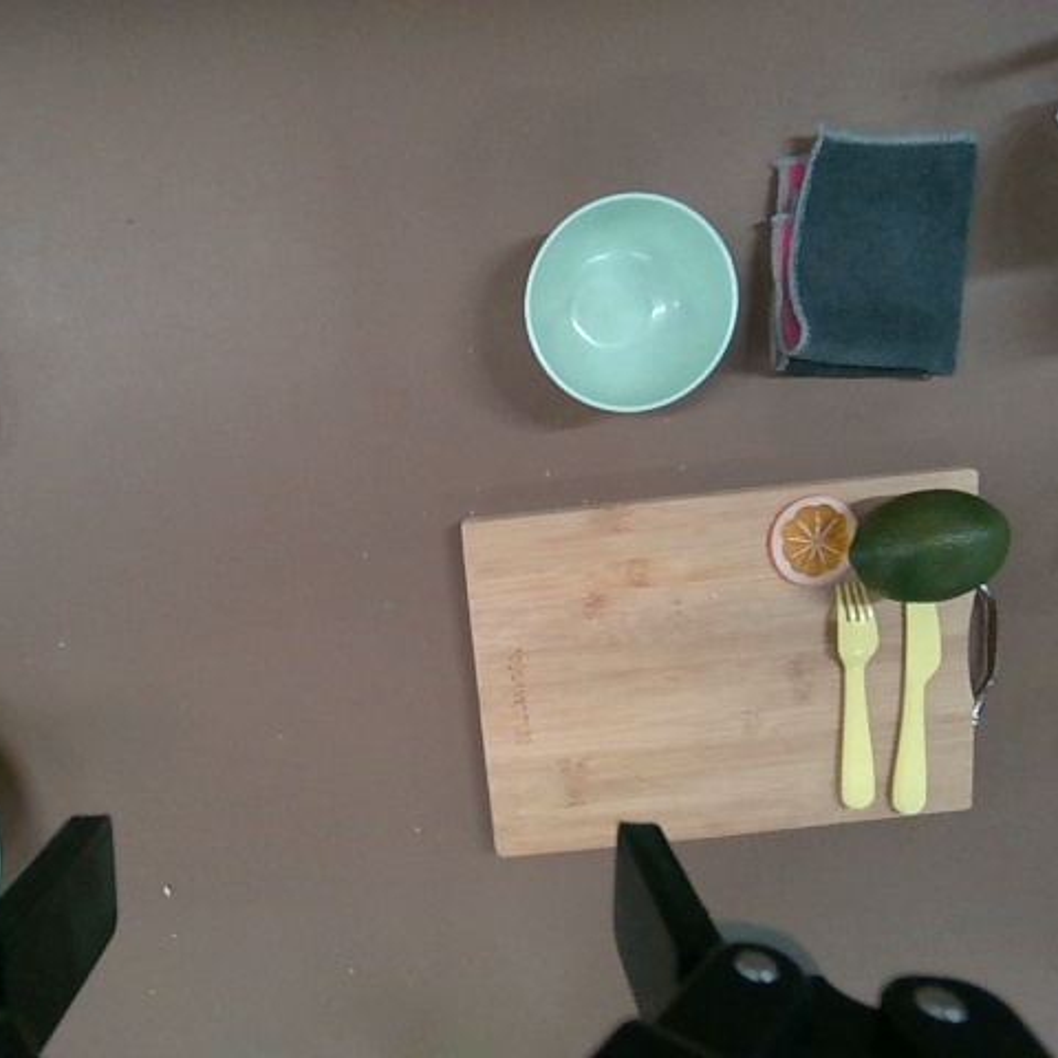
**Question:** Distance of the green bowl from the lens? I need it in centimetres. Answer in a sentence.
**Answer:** I'd say 51.5 cm.

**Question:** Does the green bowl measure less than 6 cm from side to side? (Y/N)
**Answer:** N

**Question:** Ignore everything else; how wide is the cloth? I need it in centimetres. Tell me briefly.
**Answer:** Probably around 11.6 cm.

